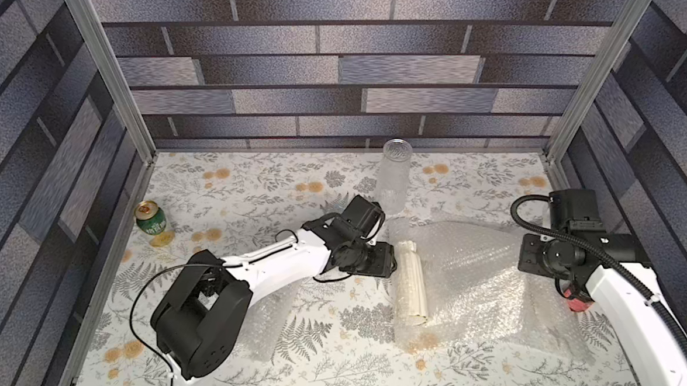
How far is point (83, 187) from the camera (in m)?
0.95
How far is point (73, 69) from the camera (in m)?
0.93
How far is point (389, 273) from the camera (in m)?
0.82
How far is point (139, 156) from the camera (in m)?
1.25
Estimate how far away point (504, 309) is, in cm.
84.3
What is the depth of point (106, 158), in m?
1.05
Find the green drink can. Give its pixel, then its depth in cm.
(151, 218), 95.4 cm
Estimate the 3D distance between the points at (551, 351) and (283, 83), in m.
0.87
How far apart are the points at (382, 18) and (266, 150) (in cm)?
50.1
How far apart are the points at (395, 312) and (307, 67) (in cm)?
62.4
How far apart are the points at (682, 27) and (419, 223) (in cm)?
65.6
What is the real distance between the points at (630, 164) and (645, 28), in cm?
29.6
